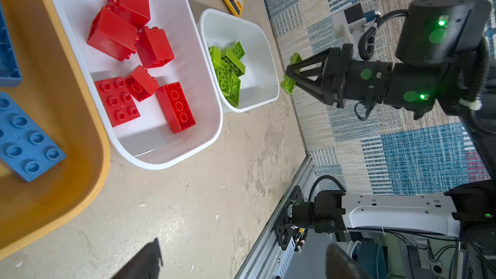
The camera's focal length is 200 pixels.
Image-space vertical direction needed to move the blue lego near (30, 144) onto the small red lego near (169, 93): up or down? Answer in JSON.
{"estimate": "up"}
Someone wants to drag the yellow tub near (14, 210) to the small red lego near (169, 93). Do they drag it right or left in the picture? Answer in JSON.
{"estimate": "right"}
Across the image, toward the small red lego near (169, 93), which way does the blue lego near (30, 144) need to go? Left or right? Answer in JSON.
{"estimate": "right"}
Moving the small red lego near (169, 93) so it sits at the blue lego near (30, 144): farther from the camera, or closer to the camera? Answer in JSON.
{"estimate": "closer"}
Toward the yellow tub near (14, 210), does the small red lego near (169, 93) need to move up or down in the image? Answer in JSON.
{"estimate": "down"}
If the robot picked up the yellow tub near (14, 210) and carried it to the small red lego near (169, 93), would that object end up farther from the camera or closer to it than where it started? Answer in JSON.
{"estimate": "farther"}
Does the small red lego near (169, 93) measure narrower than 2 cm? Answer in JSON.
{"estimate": false}
